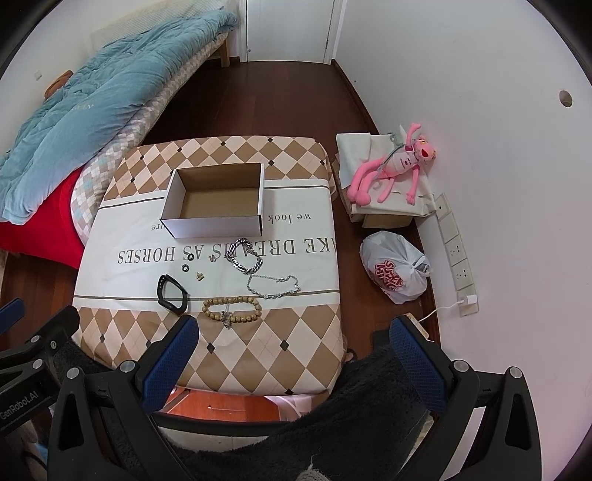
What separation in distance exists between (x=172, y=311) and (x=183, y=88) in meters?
1.984

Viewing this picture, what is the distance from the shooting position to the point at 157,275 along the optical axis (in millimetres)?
368

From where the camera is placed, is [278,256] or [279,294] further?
[278,256]

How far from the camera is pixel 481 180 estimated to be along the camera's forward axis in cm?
49.3

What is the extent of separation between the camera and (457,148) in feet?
1.873

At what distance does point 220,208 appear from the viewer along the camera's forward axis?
1.410ft

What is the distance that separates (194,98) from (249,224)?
165.1 cm

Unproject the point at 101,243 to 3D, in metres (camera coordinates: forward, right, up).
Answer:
(0.378, -0.435, 0.018)

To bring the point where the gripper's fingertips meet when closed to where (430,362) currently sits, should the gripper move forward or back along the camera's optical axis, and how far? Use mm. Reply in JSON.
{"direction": "back", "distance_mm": 60}

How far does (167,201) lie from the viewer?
358 mm

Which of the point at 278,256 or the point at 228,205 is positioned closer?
the point at 278,256

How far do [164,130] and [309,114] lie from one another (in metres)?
0.963

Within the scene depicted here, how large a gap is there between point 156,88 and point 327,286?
2.970 ft

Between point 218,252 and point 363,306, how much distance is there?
626 millimetres

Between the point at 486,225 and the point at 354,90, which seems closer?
the point at 486,225

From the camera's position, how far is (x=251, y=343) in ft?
1.112

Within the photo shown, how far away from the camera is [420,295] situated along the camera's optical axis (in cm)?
84.1

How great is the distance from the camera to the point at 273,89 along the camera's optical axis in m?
1.430

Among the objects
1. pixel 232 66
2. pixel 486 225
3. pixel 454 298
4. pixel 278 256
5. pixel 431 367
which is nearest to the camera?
pixel 431 367

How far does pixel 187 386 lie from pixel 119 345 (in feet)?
0.509

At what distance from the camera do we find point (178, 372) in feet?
0.267

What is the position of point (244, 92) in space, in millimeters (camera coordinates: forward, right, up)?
(1388, -380, 1201)

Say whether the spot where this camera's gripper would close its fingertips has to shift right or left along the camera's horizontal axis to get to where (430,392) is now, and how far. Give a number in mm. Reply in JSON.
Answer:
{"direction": "right", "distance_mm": 51}

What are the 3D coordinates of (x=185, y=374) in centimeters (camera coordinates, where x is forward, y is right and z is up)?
(30.4, -17.8, -20.2)

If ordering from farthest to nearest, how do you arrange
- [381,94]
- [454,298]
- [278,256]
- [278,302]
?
[381,94] → [454,298] → [278,256] → [278,302]

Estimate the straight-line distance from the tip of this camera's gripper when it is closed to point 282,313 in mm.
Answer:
244

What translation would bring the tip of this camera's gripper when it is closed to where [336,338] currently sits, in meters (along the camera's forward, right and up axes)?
(0.224, 0.068, -0.106)
